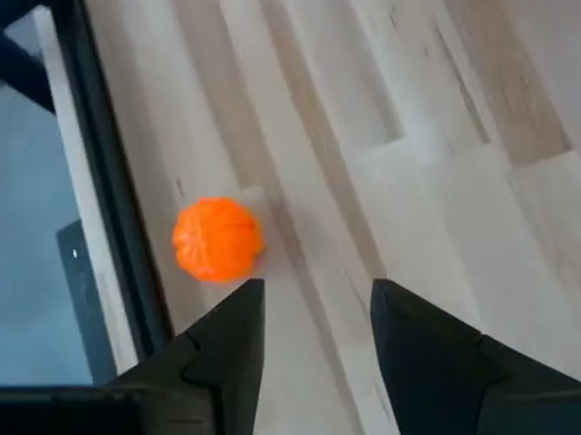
A gripper closing on the orange fruit needs an opening of about 2.1 inches.
The camera is separated from the orange fruit by 9.5 inches.
